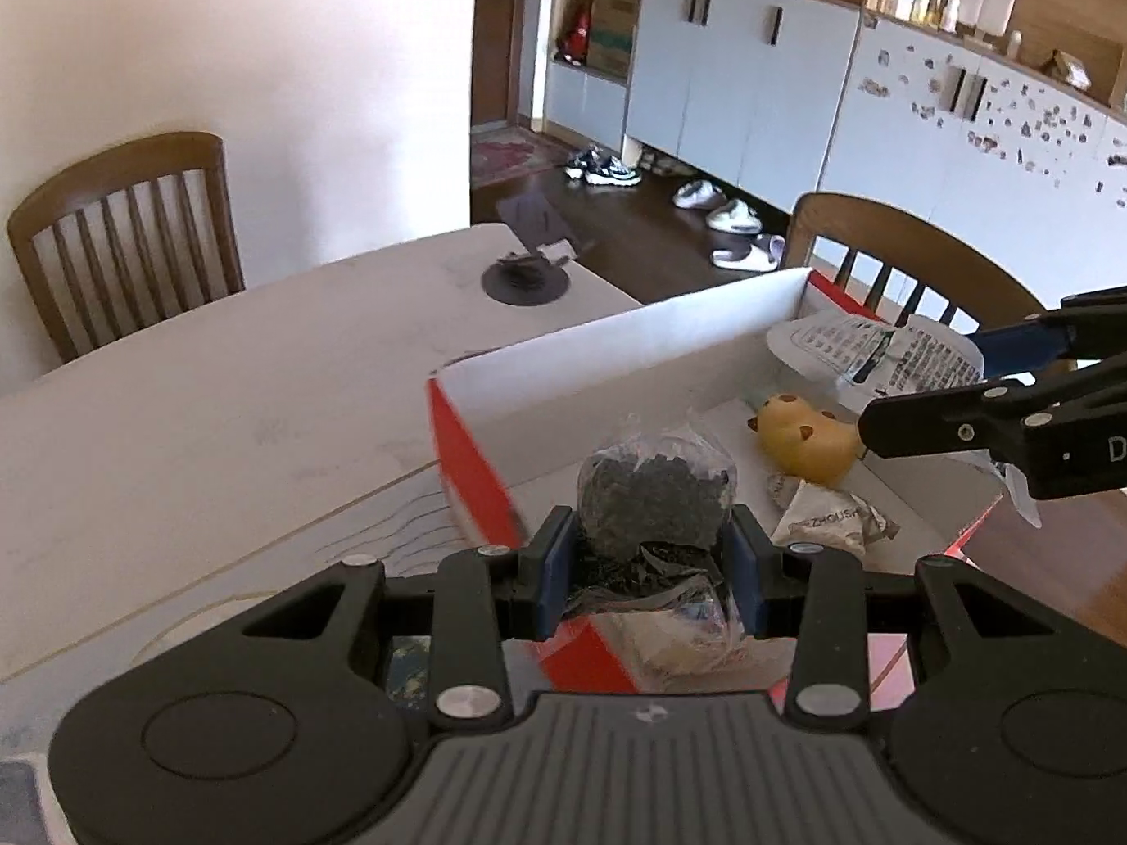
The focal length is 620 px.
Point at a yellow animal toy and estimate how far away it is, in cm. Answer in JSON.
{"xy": [807, 444], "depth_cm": 38.1}
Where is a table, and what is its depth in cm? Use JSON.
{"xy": [205, 403], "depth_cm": 38.2}
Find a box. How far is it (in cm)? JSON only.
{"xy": [623, 354], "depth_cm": 36.7}
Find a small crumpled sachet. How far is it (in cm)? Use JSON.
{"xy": [832, 521], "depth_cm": 33.4}
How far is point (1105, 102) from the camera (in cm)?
131.9
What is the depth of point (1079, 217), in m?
1.369
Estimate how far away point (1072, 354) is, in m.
0.179
